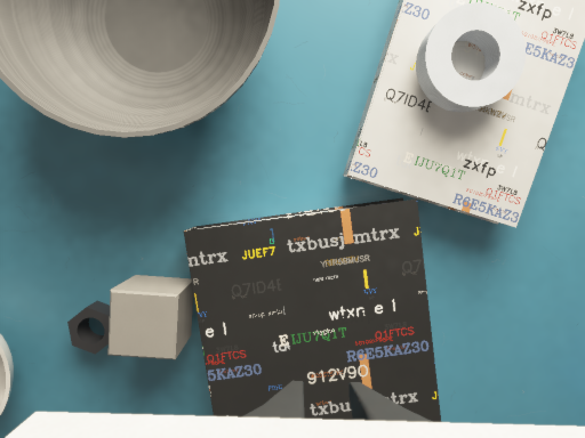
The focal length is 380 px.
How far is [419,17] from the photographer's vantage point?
0.868ft

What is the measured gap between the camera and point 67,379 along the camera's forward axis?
309 millimetres

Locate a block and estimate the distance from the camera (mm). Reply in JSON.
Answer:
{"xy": [150, 317], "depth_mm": 258}

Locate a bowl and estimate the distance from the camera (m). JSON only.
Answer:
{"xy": [130, 58], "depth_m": 0.284}

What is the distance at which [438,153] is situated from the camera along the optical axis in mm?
273

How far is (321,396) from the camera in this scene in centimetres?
27.8

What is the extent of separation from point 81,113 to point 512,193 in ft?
0.986

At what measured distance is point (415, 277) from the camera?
0.272 meters

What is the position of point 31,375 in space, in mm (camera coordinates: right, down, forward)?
(-210, 126, 308)

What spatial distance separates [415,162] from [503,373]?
0.628 feet

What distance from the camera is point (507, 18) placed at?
0.810 feet

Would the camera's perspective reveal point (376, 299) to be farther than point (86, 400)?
No

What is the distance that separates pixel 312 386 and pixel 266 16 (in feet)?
0.835

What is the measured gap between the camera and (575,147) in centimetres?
29.8

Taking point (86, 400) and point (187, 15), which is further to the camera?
point (86, 400)

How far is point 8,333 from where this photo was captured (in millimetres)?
305

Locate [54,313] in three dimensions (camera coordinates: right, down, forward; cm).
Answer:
(-18.9, 7.5, 30.4)

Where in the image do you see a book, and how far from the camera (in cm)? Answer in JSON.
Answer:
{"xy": [315, 308], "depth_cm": 27.3}

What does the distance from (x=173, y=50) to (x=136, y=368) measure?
25.0 centimetres

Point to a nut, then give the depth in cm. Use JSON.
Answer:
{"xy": [83, 330], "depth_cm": 29.7}

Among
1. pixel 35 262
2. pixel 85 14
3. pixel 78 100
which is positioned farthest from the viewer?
pixel 35 262
